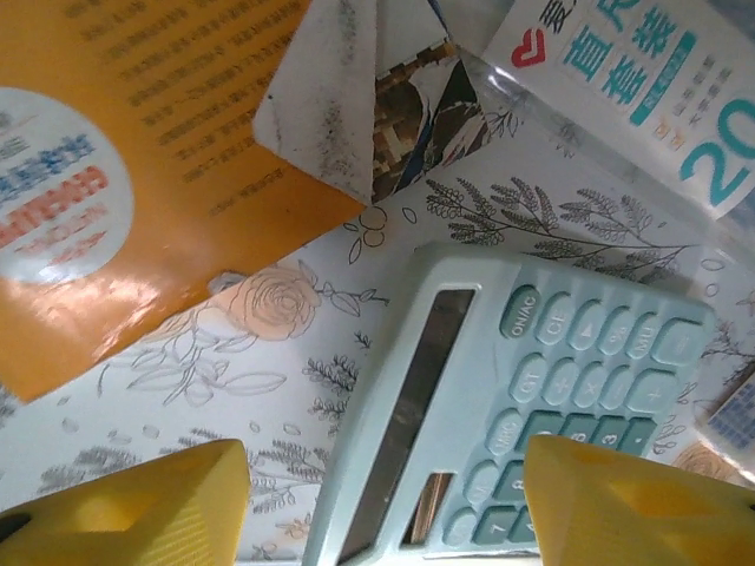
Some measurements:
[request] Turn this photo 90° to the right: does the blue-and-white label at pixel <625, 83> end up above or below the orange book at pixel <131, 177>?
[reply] Below
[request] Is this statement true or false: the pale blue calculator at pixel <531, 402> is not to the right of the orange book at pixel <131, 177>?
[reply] False
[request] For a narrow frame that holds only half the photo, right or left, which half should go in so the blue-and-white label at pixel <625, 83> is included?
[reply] Right
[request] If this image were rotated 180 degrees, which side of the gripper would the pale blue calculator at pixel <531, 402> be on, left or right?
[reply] Left
